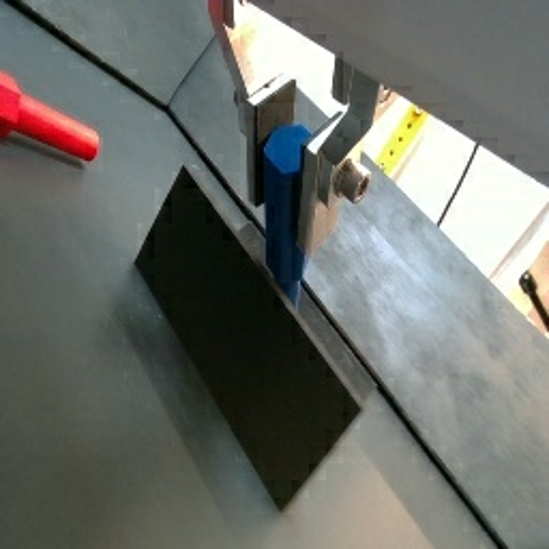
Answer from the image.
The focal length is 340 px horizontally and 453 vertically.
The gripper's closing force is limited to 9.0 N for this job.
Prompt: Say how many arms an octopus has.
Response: An octopus has eight arms.

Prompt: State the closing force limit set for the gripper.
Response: 9.0 N

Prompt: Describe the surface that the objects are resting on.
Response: It is a smooth, flat, dark grey surface made of panels with dark seams between them.

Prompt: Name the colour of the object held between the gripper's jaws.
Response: It is blue.

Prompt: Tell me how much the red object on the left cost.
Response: Can't tell from the photo.

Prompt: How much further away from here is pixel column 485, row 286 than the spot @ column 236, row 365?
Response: 0.263 meters

